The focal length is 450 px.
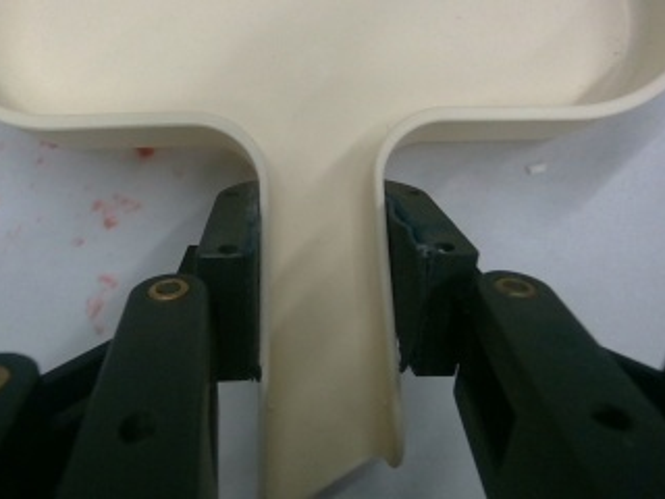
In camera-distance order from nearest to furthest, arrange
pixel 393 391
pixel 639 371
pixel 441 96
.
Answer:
1. pixel 639 371
2. pixel 393 391
3. pixel 441 96

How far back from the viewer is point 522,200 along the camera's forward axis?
0.398 ft

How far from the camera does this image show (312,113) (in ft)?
0.359

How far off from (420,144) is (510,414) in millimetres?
70

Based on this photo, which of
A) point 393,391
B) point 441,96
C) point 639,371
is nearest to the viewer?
point 639,371

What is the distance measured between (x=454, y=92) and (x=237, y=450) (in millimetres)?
101

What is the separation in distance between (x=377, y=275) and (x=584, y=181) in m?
0.066

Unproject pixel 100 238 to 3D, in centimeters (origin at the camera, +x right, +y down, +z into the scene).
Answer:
(-6.1, -0.3, 11.3)

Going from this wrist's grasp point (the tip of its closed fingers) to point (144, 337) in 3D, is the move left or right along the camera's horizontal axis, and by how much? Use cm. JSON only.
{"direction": "left", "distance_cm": 2.0}

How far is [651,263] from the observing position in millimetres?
122

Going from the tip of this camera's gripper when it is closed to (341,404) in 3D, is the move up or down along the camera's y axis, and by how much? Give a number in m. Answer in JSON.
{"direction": "down", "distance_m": 0.039}

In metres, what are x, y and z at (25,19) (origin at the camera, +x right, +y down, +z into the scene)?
(-0.077, -0.057, 0.106)

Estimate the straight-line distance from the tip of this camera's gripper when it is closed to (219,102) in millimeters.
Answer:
39

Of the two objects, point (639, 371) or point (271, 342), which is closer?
point (639, 371)

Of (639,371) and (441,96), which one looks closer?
(639,371)

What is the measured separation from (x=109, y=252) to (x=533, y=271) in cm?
11.0

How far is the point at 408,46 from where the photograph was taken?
4.47 inches

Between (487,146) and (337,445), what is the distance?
0.273 ft

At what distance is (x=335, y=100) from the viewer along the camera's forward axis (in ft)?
0.362

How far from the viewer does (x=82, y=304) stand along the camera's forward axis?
4.41 inches

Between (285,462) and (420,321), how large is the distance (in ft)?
0.152

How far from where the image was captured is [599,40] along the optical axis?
117mm

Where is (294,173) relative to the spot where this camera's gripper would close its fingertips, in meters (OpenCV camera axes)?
(-0.005, -0.013, -0.001)

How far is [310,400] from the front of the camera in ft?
0.326

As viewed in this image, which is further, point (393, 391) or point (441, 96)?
point (441, 96)

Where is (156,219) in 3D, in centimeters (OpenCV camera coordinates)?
(-4.6, -0.8, 11.5)

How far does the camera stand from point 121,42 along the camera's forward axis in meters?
0.106
